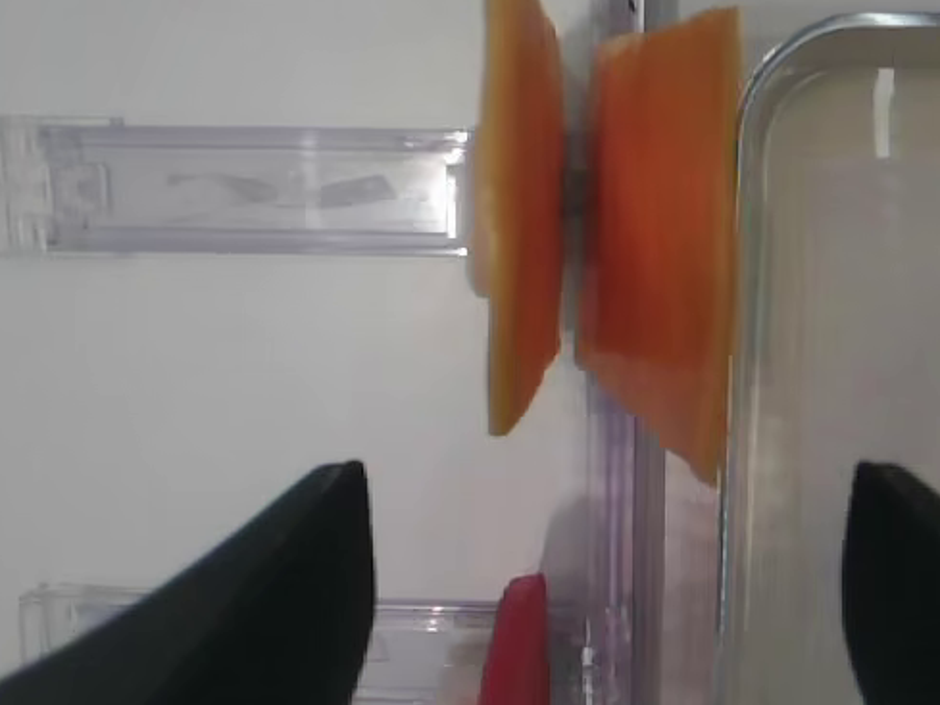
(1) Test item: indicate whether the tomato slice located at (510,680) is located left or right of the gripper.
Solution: left
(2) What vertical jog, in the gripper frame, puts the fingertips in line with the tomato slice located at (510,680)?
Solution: Go 10 centimetres down.
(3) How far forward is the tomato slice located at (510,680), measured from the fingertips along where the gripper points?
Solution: I'd say 7 centimetres.
